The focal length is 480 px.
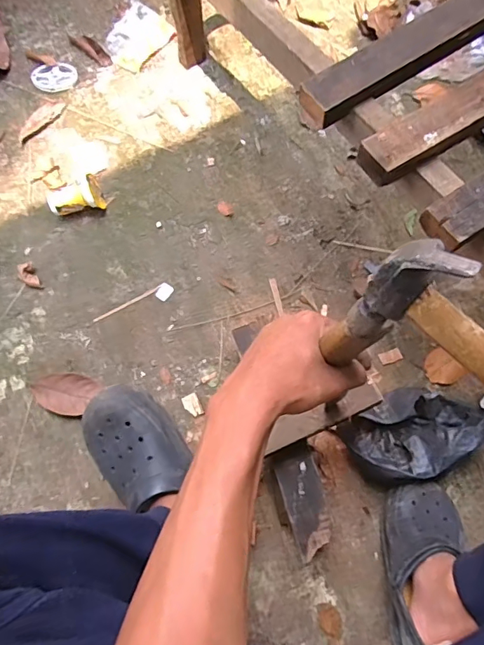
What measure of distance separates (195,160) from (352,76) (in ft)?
1.346

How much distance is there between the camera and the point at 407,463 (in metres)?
0.754

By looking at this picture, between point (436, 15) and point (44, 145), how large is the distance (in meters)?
0.773

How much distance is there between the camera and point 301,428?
67.4 cm

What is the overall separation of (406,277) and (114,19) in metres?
1.170

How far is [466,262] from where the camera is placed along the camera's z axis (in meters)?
0.240

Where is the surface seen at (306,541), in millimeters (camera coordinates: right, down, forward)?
(92, 313, 683)

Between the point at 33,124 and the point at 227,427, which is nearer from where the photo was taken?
the point at 227,427

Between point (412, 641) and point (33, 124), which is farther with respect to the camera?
point (33, 124)

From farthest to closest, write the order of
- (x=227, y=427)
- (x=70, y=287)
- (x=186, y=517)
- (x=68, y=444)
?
(x=70, y=287) → (x=68, y=444) → (x=227, y=427) → (x=186, y=517)

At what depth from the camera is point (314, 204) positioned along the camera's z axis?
0.955 meters

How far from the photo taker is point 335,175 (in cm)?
97.3

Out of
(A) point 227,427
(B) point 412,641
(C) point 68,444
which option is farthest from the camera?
(C) point 68,444

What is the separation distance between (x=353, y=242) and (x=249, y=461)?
690 millimetres

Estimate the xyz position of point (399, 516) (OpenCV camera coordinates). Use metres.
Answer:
(0.234, 0.289, 0.712)

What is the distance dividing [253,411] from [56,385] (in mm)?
615

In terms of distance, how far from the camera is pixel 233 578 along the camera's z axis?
285 mm

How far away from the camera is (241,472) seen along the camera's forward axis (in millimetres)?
315

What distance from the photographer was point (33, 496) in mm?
791

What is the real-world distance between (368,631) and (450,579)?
0.210 m

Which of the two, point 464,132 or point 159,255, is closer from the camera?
point 464,132

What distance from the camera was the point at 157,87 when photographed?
107.5 cm

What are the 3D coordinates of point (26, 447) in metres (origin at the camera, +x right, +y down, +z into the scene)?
(-0.371, 0.215, 0.822)
